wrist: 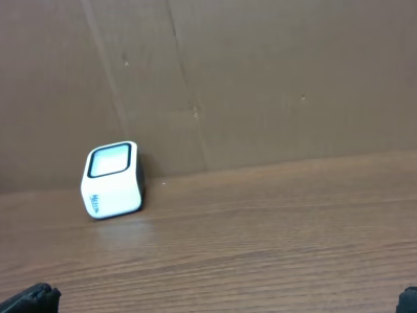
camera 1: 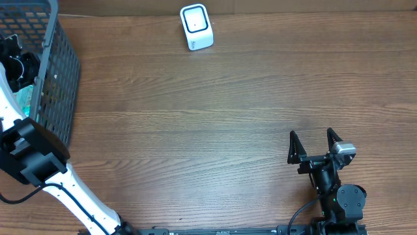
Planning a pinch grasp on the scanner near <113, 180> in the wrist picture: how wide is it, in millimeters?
I'd put it at 94 mm.

